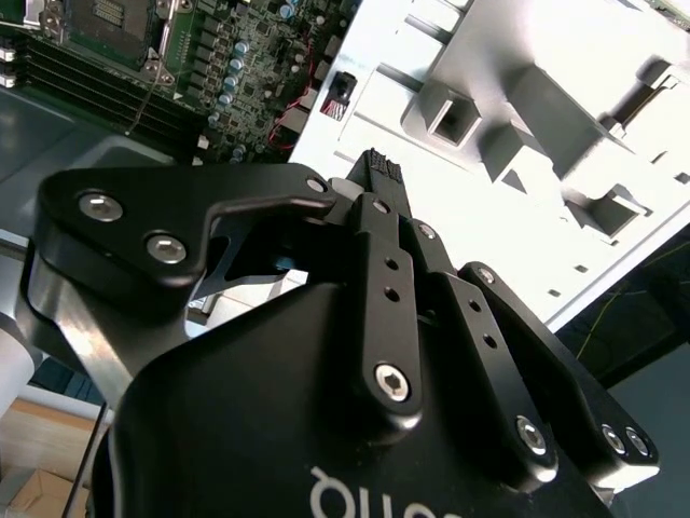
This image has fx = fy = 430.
the spot at pixel 449,245 → the spot at pixel 581,172 length (inches):
8.5
sensor-to-spot at pixel 59,60 distance (inches):
12.5
the spot at pixel 581,172 observed depth (inches):
8.7
depth reading for the spot at pixel 337,85 (inches):
6.9
the spot at pixel 554,309 distance from viewpoint (inches):
19.0
estimated depth of the spot at pixel 626,202 (inches):
13.5
3D distance between the spot at pixel 261,369 and the spot at pixel 337,85 (inches):
5.5
